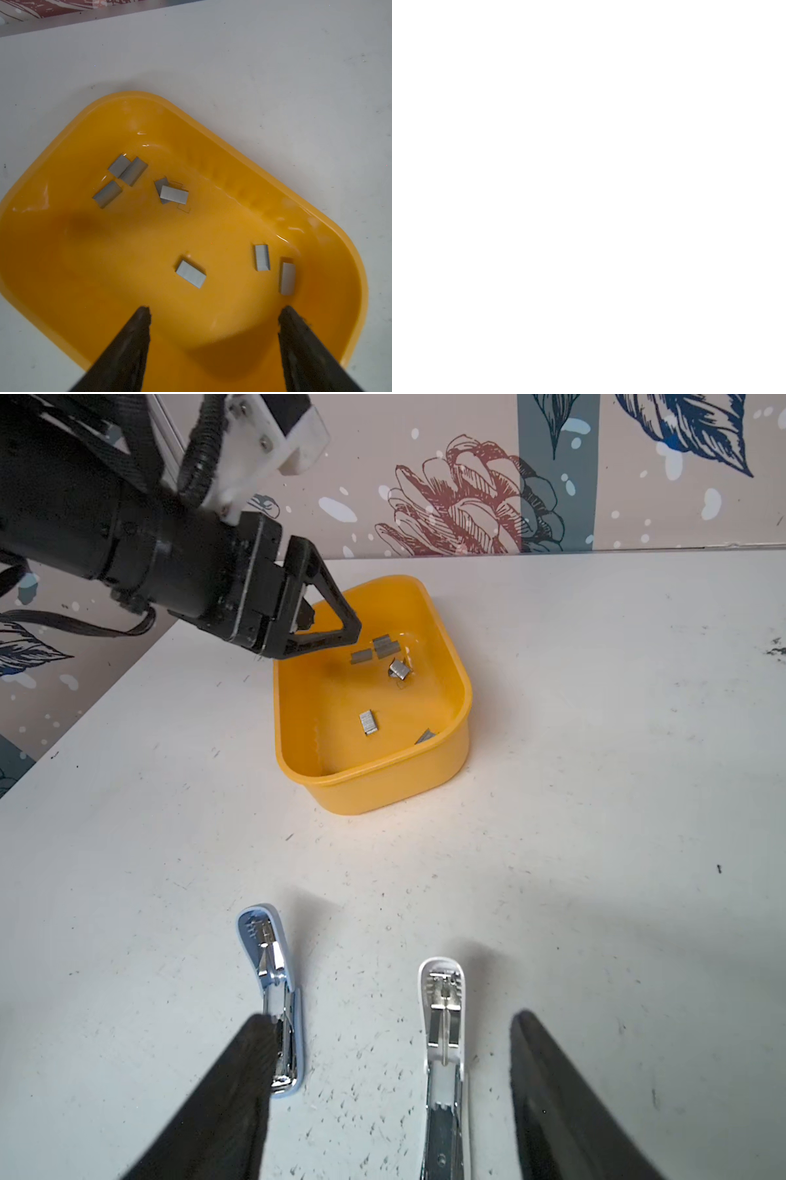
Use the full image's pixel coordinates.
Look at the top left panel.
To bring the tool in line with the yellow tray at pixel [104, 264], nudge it left.
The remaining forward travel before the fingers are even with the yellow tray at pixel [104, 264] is 9.2 cm.
